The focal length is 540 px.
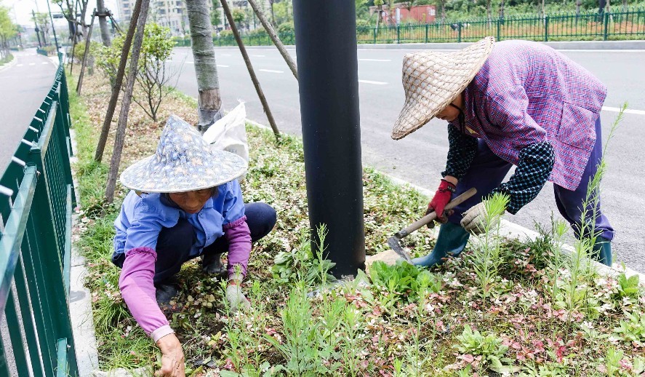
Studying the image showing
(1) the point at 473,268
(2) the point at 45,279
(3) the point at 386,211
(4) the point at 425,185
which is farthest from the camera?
(4) the point at 425,185

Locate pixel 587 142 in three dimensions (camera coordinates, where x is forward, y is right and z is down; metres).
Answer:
(2.39, 1.18, -0.21)

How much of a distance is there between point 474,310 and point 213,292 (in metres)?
1.31

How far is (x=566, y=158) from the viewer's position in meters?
2.38

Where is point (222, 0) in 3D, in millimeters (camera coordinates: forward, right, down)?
(5105, -954, -1787)

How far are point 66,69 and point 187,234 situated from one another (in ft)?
75.9

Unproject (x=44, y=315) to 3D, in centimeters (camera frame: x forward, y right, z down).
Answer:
(187, -97, 44)

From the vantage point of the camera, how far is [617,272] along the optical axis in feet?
7.89

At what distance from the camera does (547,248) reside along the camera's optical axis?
2561mm

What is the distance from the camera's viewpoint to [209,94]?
5461 millimetres

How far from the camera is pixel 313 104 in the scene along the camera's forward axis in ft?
8.21

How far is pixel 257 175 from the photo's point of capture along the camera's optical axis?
4680 millimetres

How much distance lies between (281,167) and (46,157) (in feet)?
7.35

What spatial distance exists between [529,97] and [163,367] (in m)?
1.85

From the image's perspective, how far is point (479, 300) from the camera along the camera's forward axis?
7.76 feet

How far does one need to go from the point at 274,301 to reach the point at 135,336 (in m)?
0.65

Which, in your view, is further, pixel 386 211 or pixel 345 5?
pixel 386 211

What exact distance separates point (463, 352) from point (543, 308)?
0.44 meters

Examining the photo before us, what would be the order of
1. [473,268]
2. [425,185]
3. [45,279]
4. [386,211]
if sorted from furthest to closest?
1. [425,185]
2. [386,211]
3. [473,268]
4. [45,279]

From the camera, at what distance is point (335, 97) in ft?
8.10

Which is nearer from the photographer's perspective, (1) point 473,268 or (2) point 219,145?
(1) point 473,268

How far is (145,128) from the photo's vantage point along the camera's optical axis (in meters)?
7.70

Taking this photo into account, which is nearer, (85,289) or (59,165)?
(85,289)
